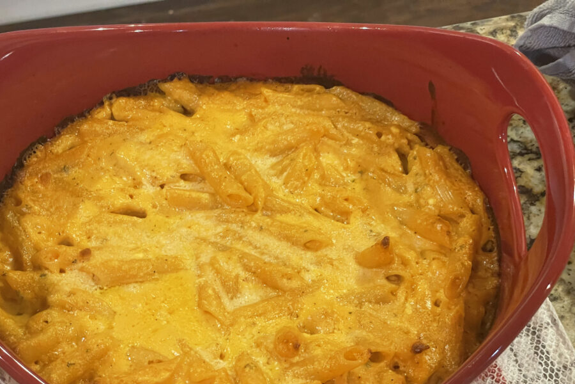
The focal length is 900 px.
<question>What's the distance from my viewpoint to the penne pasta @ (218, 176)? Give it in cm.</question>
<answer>It's about 45.5 cm away.</answer>
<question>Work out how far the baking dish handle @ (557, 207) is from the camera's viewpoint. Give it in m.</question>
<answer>Roughly 0.373 m.</answer>
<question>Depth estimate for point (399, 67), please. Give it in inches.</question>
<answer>18.8 in from the camera.</answer>
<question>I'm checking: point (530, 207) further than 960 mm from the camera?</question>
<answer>no</answer>
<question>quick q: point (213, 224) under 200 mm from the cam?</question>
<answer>no</answer>
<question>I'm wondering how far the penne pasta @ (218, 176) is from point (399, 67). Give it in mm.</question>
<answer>That's roughly 114 mm.</answer>
